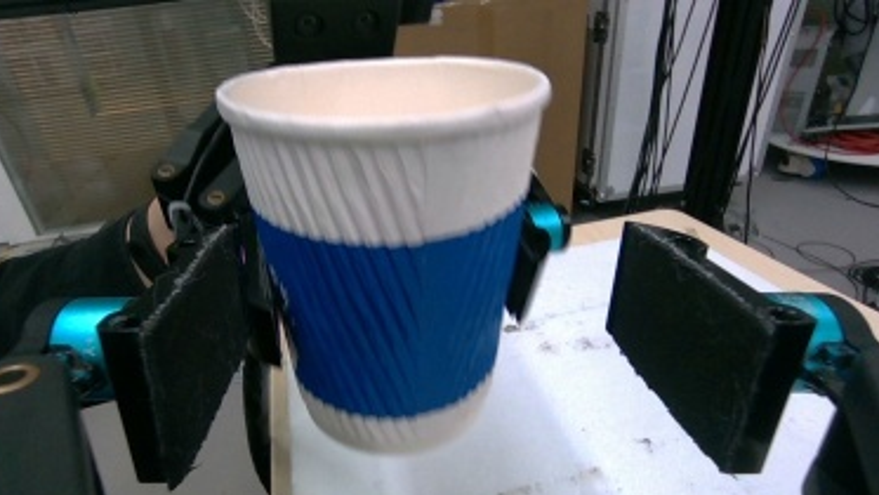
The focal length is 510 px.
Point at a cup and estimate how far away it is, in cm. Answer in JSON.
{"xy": [387, 142], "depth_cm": 8.4}
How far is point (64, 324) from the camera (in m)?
0.08
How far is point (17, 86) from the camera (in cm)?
209.3
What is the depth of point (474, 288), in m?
0.11
